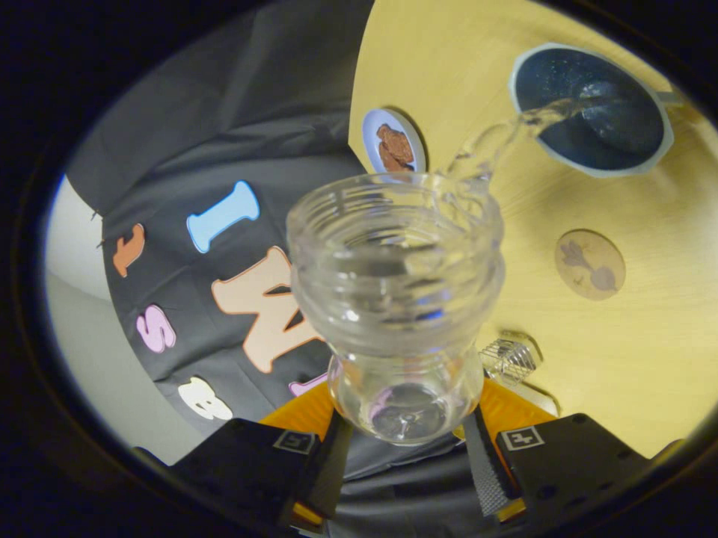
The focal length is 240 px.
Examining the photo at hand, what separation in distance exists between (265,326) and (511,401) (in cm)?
73.7

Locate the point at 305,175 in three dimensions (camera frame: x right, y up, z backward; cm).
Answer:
(-18.6, 34.3, -73.0)

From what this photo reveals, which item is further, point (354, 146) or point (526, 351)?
point (354, 146)

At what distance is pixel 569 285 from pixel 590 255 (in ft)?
0.188

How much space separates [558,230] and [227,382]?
3.267 ft

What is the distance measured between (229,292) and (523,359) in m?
0.799

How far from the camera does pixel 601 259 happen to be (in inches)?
5.58

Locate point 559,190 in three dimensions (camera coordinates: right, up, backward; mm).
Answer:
(178, 89, -159)

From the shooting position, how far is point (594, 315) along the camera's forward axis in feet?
0.553

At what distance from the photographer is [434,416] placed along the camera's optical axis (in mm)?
84

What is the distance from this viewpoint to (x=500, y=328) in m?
0.374

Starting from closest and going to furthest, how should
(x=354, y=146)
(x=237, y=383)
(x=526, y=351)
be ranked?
(x=526, y=351), (x=354, y=146), (x=237, y=383)

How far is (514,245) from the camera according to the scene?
0.846 ft

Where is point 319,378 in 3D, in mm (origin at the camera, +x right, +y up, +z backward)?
(-141, -390, -700)

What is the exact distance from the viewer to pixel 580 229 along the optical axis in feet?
0.511

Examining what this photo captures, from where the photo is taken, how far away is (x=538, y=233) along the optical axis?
21.2cm

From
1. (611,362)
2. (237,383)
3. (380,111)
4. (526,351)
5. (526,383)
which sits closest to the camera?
(611,362)

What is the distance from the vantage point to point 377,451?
655mm

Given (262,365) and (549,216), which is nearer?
(549,216)

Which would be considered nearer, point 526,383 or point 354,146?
point 526,383

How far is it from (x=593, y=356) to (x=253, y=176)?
99.1 cm

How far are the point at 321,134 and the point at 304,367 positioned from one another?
0.874 m

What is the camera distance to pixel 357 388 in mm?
92
